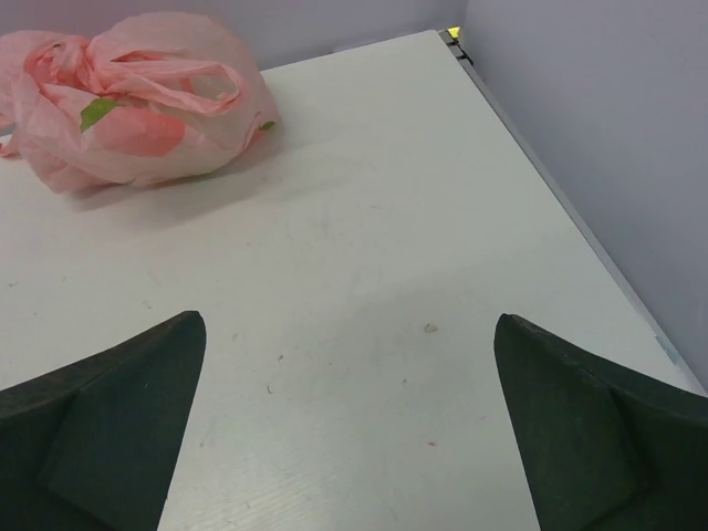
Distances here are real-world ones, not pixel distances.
- range pixel (604, 202) to pixel (507, 455): 272 mm
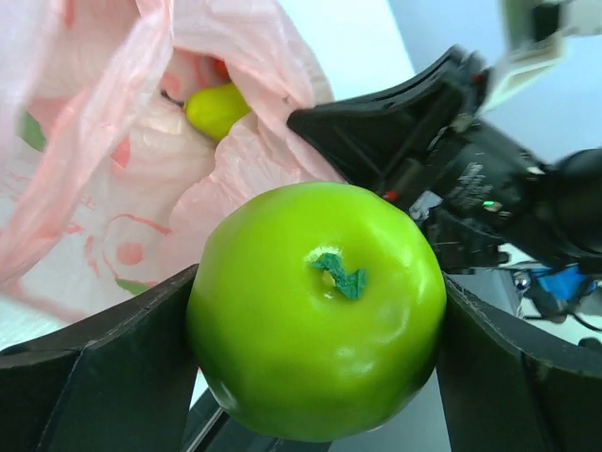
- range pixel (170, 159) to pixel (483, 312): 284 mm
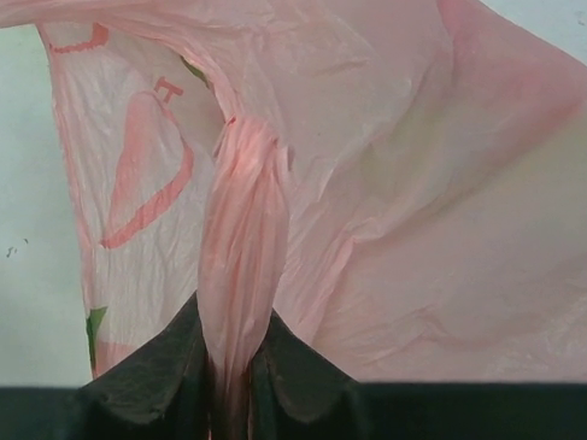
- range pixel (534, 373) to pixel (68, 287): 310 mm
